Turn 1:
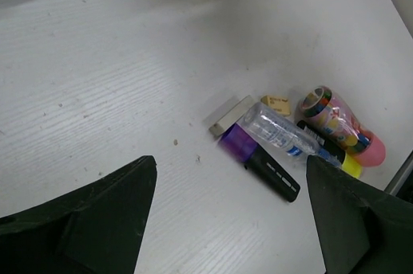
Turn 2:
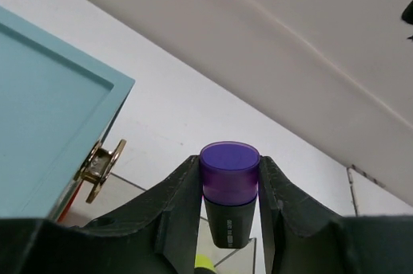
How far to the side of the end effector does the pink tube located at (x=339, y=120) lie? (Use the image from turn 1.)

0.121 m right

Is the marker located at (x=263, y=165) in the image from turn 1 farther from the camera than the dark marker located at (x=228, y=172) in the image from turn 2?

Yep

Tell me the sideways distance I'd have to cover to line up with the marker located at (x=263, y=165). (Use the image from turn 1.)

0.028 m right

